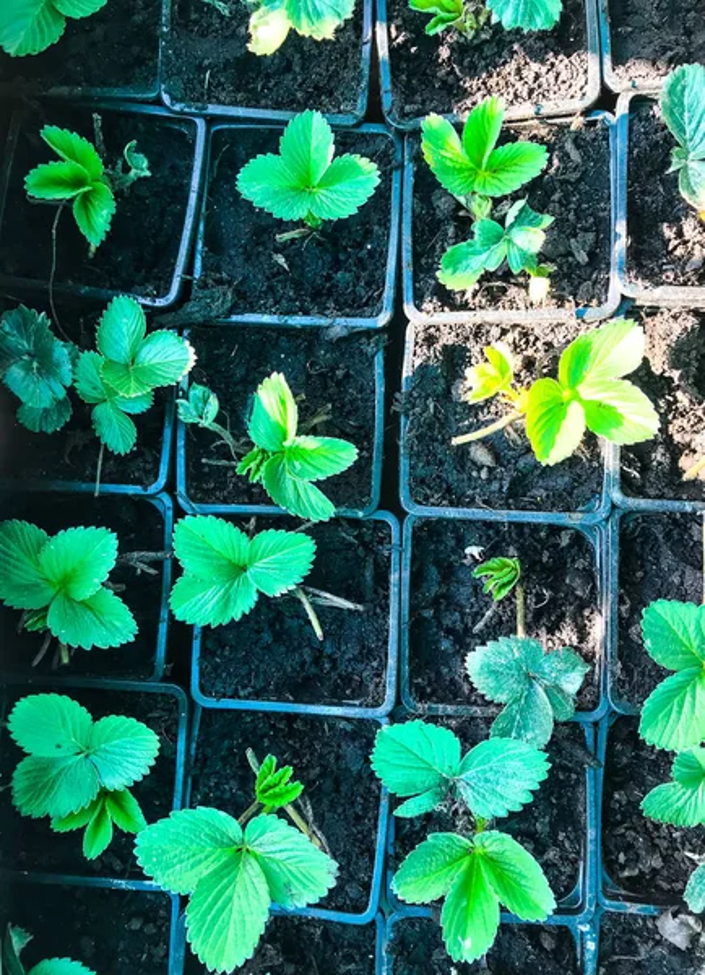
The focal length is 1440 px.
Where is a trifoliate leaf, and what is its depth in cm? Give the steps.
Location: (233, 569)
Endpoints: (173, 589), (314, 550)
Apparent span = √((314 - 173)² + (589 - 550)²) = 146 px
Actual span ≈ 6.3 cm
Distance from the camera = focal length · actual span / apparent span = 1440 · 6.3 / 146 = 62.1 cm
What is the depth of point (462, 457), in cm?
65.7
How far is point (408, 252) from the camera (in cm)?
65.6
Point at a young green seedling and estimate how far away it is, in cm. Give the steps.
Location: (458, 855)
Endpoints: (436, 725), (491, 946)
Apparent span = √((491 - 436)² + (946 - 725)²) = 228 px
Actual span ≈ 9.4 cm
Distance from the camera = focal length · actual span / apparent span = 1440 · 9.4 / 228 = 59.4 cm
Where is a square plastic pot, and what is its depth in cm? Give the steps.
Location: (379, 834)
Endpoints: (197, 706), (380, 896)
Apparent span = √((380 - 197)² + (896 - 706)²) = 264 px
Actual span ≈ 11.9 cm
Distance from the camera = focal length · actual span / apparent span = 1440 · 11.9 / 264 = 64.9 cm
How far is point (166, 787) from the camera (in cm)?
67.1
